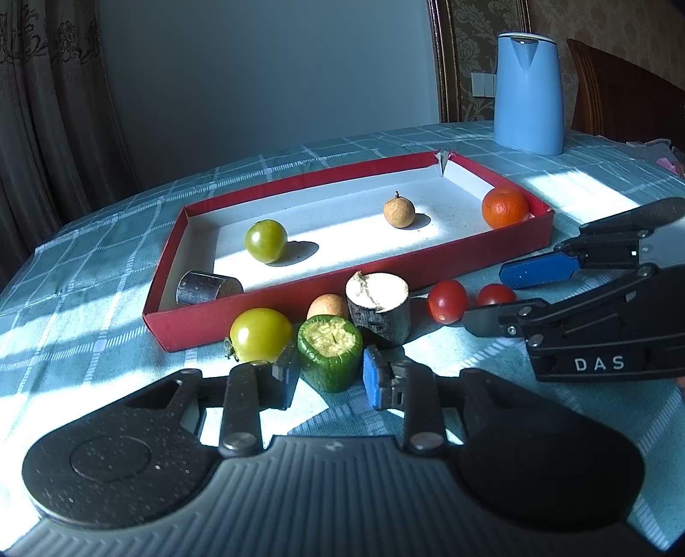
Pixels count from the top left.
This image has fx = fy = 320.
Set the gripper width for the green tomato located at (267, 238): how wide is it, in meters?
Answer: Best guess: 0.033 meters.
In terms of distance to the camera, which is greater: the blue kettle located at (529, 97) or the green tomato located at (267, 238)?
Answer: The blue kettle is further.
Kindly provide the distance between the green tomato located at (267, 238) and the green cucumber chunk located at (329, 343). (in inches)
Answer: roughly 4.9 inches
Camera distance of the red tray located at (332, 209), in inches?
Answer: The red tray located at (332, 209) sits about 12.9 inches away.
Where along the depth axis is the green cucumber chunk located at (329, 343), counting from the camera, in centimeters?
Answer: The depth is 14.6 centimeters.
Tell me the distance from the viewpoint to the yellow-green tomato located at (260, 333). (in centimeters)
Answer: 15.9 centimeters, roughly.
